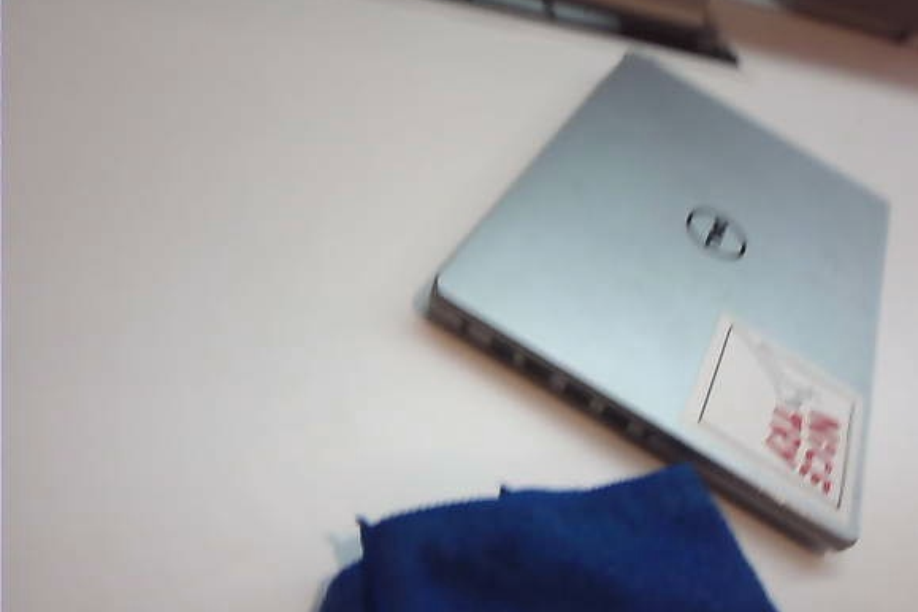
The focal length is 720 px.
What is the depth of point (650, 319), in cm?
36.8
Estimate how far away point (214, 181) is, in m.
0.347
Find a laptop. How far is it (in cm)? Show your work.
Pixel: (674, 271)
Edge pixels: (519, 178), (871, 387)
Size in the image = sqrt((871 - 519)^2 + (387 - 178)^2) = 409 px
Physical size: about 22.7 cm
Distance from the camera = focal length * physical size / size in the image = 720 * 22.7 / 409 = 40.0 cm
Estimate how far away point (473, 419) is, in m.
0.316
